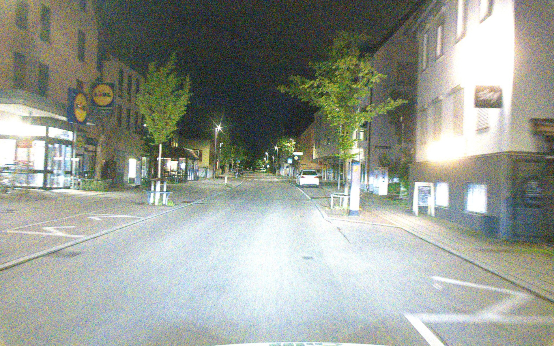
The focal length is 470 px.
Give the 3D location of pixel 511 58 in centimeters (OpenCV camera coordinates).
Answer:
(555, -258, 1126)

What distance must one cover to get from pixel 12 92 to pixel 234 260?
17.2 m

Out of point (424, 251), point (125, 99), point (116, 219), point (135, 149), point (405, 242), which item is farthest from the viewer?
point (135, 149)

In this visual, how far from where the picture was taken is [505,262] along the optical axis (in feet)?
26.3

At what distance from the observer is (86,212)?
14817mm

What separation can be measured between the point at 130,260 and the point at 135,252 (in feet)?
2.57

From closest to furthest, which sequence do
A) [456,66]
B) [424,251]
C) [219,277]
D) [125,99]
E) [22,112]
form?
[219,277] < [424,251] < [456,66] < [22,112] < [125,99]

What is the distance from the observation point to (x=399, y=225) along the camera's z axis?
13.5 m

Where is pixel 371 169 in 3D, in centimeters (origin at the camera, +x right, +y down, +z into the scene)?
(601, -7, 3102)

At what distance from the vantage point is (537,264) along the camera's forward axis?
25.8ft

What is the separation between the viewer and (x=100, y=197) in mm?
20926

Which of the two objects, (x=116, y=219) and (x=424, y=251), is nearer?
(x=424, y=251)

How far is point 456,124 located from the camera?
15.0 metres

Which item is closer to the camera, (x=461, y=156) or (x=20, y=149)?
(x=461, y=156)

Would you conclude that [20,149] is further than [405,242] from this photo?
Yes

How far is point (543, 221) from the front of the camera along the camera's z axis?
36.0 ft

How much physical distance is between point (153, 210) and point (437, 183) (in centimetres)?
1010

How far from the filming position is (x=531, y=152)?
437 inches

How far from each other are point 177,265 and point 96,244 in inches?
113

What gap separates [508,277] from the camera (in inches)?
275

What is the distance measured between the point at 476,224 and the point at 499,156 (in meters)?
2.19

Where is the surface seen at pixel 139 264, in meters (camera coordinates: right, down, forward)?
(-2.37, 1.50, 7.78)

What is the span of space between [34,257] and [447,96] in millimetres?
13333
